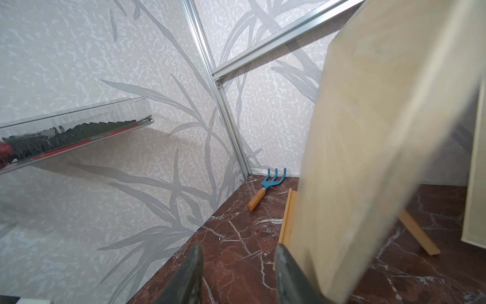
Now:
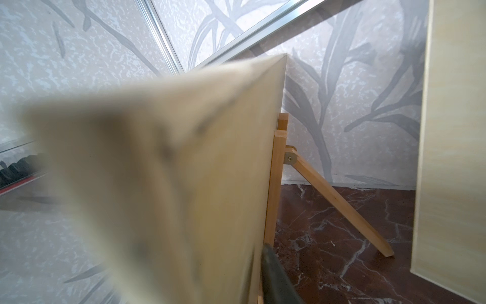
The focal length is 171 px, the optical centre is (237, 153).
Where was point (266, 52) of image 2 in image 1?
[301, 48]
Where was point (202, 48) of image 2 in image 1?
[237, 43]
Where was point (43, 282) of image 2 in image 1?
[80, 246]
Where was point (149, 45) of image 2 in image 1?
[186, 38]
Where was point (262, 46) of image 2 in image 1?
[299, 42]
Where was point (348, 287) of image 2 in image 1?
[385, 267]
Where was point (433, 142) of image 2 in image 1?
out of view
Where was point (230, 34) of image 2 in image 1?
[267, 30]
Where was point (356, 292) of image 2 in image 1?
[395, 271]
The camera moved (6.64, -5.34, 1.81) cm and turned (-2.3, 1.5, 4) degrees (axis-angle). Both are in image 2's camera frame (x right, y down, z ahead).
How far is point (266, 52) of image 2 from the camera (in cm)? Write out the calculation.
Same point in image 1: (301, 48)
Lens distortion: small, but non-square pixels can throw off triangulation
Depth by eye ≈ 41.5 cm
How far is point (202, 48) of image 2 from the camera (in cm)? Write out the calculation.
Same point in image 1: (237, 43)
Lens distortion: small, but non-square pixels can throw off triangulation
Depth by eye ≈ 50.6 cm
